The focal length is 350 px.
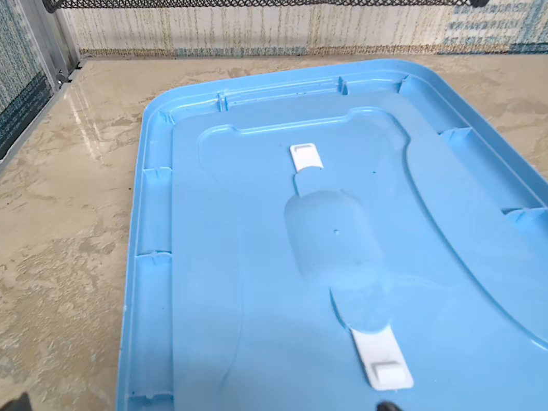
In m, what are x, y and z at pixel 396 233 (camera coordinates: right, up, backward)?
(0.069, -0.016, -0.227)

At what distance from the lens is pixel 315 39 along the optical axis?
1.347 ft

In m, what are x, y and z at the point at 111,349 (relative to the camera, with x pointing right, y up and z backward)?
(-0.087, -0.072, -0.169)

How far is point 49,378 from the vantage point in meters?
0.155

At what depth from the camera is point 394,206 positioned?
0.791ft

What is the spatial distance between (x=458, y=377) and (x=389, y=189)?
0.112m

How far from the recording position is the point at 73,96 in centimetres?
33.0

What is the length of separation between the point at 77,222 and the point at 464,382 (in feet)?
0.769

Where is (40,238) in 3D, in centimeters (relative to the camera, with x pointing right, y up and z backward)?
(-16.1, -2.1, -21.2)

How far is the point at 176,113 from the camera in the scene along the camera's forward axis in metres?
0.299

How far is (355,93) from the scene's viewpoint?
0.328 meters

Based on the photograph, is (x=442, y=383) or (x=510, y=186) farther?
(x=510, y=186)

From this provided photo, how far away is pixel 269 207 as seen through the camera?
0.768 feet

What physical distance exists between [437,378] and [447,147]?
16.1cm

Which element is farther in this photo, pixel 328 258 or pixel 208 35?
pixel 208 35

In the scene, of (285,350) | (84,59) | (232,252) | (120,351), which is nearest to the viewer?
(120,351)

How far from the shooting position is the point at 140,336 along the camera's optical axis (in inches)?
6.67

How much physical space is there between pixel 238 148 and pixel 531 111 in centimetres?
23.1

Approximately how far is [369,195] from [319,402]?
0.428 feet

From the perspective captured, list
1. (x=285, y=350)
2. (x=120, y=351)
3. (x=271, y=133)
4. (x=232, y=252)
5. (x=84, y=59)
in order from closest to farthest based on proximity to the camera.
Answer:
(x=120, y=351) → (x=285, y=350) → (x=232, y=252) → (x=271, y=133) → (x=84, y=59)

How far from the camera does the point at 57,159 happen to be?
0.266 meters

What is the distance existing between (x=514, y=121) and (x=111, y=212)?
12.30 inches

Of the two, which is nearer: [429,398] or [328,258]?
[429,398]
